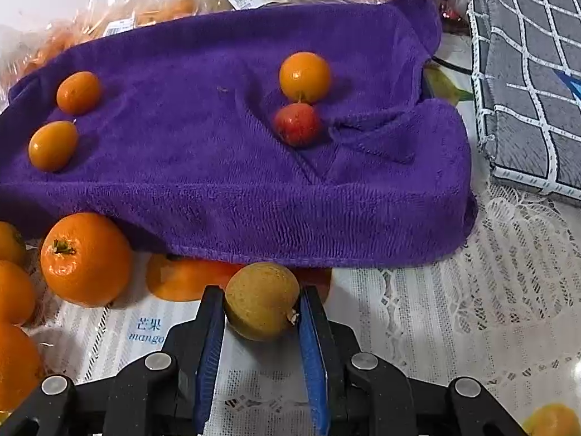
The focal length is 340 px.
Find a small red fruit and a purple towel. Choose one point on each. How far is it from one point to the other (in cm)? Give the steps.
Small red fruit: pixel (296, 122), depth ≈ 16.6 cm
Purple towel: pixel (181, 158), depth ≈ 19.2 cm
Difference in the image plane ≈ 6.4 cm
Depth difference = 19.2 - 16.6 = 2.6 cm
Distance = sqrt(difference in the image plane^2 + depth difference^2) = sqrt(6.4^2 + 2.6^2) = 6.9 cm
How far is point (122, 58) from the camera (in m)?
0.294
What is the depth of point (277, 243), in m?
0.130
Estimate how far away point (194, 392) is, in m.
0.068
